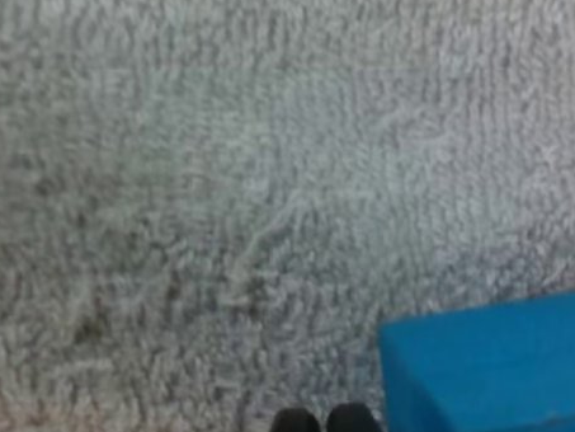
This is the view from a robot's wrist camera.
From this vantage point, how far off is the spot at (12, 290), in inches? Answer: 4.7
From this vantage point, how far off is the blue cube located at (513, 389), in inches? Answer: 4.3
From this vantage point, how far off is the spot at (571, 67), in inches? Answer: 4.8
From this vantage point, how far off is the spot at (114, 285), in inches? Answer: 4.7
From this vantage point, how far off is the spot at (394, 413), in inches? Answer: 4.4
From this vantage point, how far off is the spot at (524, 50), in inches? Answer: 4.8
